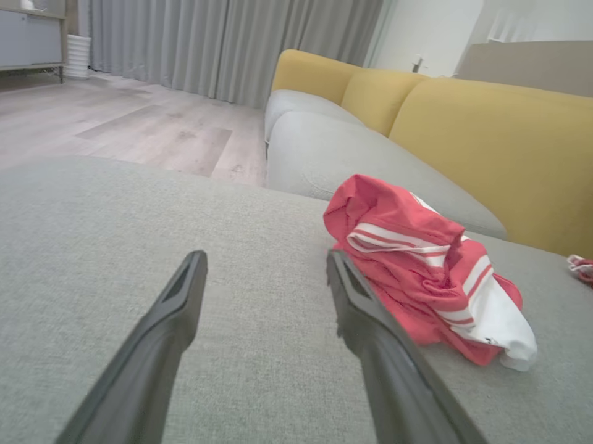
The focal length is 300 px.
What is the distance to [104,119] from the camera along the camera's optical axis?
1.769m

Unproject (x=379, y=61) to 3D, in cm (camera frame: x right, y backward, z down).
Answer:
(80.0, -306.2, -155.6)

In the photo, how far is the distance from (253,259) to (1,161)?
134.5 cm

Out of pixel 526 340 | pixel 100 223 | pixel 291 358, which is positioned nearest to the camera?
pixel 291 358

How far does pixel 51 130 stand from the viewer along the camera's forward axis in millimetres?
1413

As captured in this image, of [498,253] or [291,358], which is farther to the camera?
[498,253]

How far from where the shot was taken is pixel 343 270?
9.7cm

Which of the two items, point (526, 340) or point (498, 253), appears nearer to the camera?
point (526, 340)

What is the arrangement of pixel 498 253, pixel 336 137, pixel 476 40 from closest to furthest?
1. pixel 498 253
2. pixel 336 137
3. pixel 476 40

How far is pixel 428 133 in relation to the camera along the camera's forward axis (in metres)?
1.345

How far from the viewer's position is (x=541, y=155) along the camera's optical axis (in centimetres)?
81.1

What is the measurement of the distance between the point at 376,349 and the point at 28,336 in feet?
0.697

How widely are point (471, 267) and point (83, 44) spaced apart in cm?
340.0

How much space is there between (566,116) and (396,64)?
2156mm

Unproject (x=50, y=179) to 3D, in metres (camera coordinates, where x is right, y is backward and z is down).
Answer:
(-0.299, -0.336, -0.053)

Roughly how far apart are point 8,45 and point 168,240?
2.442 metres

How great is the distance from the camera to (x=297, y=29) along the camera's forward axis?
3.346 metres

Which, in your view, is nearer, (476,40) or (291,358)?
(291,358)

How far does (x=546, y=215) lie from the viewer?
0.764 metres

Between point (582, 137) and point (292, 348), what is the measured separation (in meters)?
0.876

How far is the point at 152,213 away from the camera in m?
0.316

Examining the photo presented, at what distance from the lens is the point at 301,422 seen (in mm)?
175

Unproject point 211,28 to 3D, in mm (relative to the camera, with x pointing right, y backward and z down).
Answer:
(-911, -3218, -2088)
